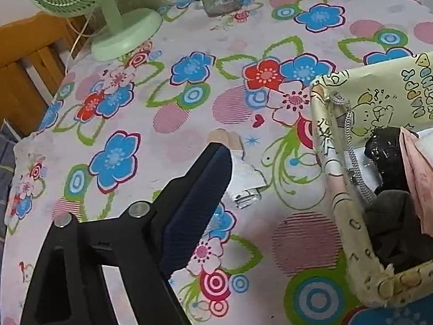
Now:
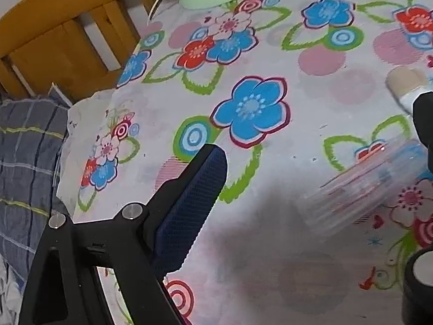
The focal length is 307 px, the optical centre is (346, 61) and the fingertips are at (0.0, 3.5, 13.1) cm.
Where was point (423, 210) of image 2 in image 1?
[209, 263]
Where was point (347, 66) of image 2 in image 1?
[186, 125]
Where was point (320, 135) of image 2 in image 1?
[151, 188]
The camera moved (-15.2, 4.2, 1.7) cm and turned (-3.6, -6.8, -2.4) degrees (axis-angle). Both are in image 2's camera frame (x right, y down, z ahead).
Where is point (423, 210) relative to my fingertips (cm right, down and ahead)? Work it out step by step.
Match in image 1: (209, 263)
Lens distortion: too large to triangulate
Estimated depth: about 20.0 cm
Right of the camera: about 5.6 cm
Down from the camera: about 10.9 cm
From the fingertips = (right, down, depth) - fingertips = (5.6, 10.9, 20.0) - (0.0, 3.5, 13.1) = (5.6, 7.4, 6.9) cm
Is that point where the fingertips would close? no
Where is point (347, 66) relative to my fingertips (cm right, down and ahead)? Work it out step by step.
Match in image 1: (186, 125)
Lens distortion: too large to triangulate
Estimated depth: about 32.9 cm
Right of the camera = (x - centre x) * depth / focal length = (347 - 346) * 32.9 / 307 = 0.1 cm
Down from the camera = (y - centre y) * depth / focal length = (66 - 61) * 32.9 / 307 = 0.5 cm
From the fingertips = (right, down, depth) - fingertips = (0.1, 0.5, 32.9) - (0.0, 3.5, 13.1) = (0.1, -3.0, 19.8) cm
Is that point where the fingertips would close? no
